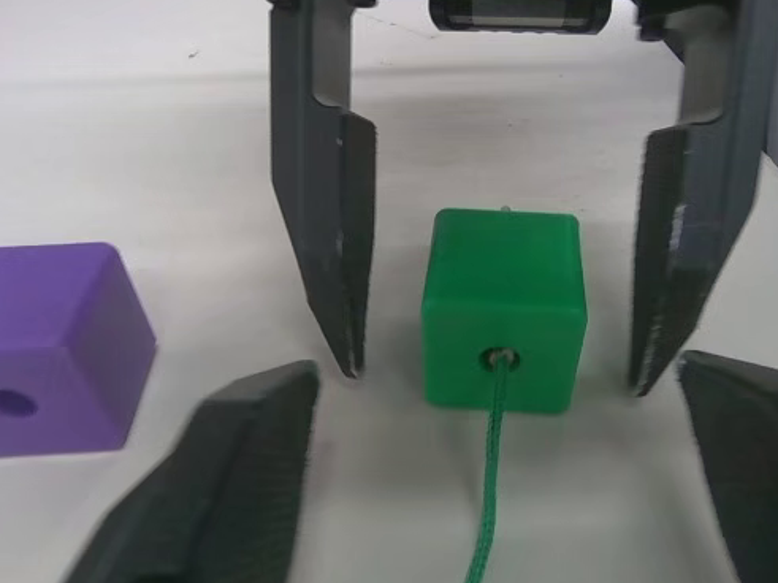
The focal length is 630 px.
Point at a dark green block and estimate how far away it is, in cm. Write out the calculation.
Location: (504, 278)
Edges: (423, 306), (585, 315)
Size in the image = sqrt((585 - 423)^2 + (315 - 306)^2) = 162 px
Physical size ≈ 2.7 cm
Distance from the camera = focal length * physical size / size in the image = 630 * 2.7 / 162 = 10.5 cm
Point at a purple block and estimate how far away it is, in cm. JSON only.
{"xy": [43, 330], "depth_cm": 10.2}
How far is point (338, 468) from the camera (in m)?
0.115
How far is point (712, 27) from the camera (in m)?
0.104
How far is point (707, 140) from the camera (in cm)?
10.0
